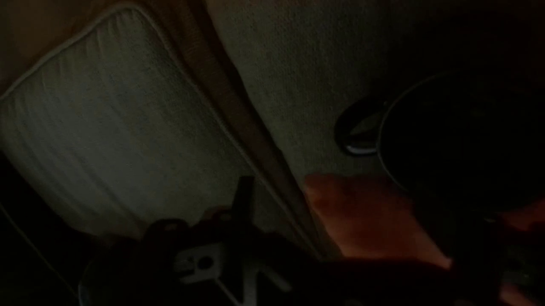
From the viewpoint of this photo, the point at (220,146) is 32 centimetres away.
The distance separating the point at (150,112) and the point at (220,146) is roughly 8 centimetres.
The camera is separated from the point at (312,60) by 25 centimetres.
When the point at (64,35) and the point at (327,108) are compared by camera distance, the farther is the point at (64,35).
